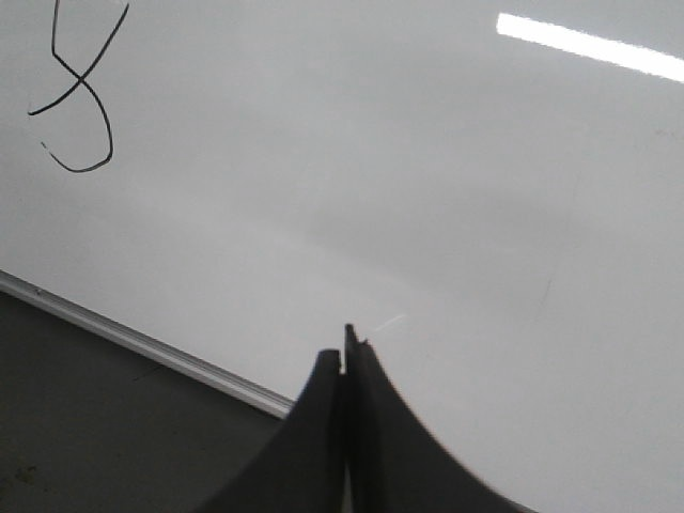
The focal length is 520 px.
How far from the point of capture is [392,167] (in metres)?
0.31

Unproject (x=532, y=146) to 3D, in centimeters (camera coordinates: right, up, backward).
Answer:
(10.3, 5.1, -28.0)

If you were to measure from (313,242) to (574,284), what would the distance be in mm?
156

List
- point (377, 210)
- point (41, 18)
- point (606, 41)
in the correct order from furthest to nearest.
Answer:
point (41, 18)
point (377, 210)
point (606, 41)

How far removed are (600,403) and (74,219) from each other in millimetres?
383

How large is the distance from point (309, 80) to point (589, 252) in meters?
0.18

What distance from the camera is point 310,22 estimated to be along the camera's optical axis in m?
0.30

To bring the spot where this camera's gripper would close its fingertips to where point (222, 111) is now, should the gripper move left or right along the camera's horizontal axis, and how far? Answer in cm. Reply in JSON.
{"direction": "left", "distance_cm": 7.6}

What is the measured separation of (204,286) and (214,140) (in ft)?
0.36

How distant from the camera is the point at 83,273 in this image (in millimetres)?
420

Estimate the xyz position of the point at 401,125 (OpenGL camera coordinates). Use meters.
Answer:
(0.036, 0.067, -0.299)

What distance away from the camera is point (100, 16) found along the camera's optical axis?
1.120 feet

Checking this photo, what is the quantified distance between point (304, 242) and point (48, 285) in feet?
0.78

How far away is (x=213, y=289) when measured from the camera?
38.3 cm

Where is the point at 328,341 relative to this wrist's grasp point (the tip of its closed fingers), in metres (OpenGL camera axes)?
(-0.010, -0.035, -0.247)

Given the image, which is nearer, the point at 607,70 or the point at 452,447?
the point at 607,70

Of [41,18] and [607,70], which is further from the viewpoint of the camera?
[41,18]

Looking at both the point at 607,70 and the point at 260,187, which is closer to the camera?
the point at 607,70

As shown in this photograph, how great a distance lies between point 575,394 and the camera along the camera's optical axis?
12.38 inches

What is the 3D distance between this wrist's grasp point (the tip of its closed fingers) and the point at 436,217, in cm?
20.5

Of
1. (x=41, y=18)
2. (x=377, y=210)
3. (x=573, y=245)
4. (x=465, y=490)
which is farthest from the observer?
(x=41, y=18)

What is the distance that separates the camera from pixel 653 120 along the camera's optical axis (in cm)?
25.9

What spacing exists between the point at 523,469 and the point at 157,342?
284 millimetres

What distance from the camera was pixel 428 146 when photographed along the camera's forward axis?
0.977 feet

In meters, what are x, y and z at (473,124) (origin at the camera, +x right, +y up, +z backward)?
(0.074, 0.065, -0.286)

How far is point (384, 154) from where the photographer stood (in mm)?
307

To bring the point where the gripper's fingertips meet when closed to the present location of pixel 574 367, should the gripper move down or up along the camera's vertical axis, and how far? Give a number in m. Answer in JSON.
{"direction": "down", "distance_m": 0.040}
